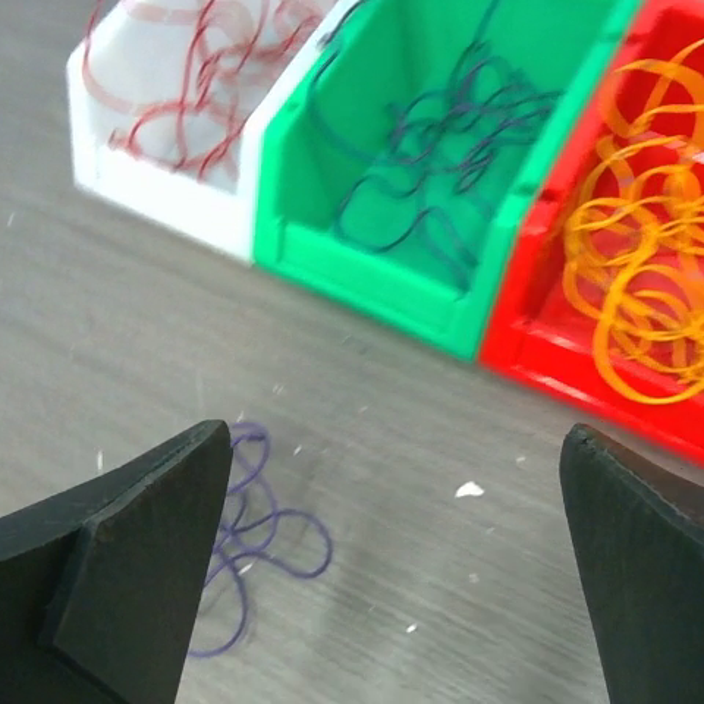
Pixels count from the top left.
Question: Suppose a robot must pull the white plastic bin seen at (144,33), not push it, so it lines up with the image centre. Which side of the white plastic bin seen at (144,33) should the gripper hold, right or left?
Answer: Right.

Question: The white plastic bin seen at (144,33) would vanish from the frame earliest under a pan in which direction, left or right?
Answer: Right.

